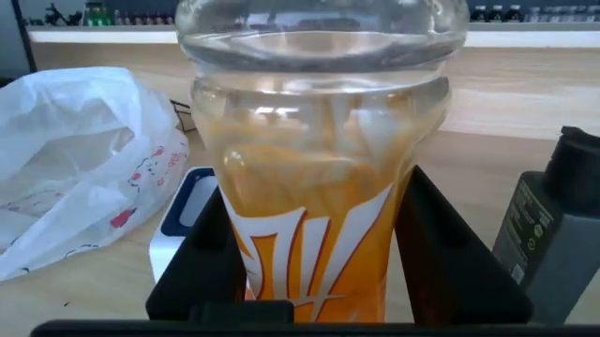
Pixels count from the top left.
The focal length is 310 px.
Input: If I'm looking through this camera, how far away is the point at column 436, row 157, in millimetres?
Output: 472 millimetres.
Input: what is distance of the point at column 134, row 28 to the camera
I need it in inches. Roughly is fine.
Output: 22 inches.
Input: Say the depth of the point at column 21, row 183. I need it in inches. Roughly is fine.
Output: 17 inches.
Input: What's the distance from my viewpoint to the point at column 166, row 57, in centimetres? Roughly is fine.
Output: 65 centimetres.
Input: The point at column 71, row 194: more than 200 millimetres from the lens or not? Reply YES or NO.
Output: YES.
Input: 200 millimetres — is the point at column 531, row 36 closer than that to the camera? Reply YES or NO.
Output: NO.
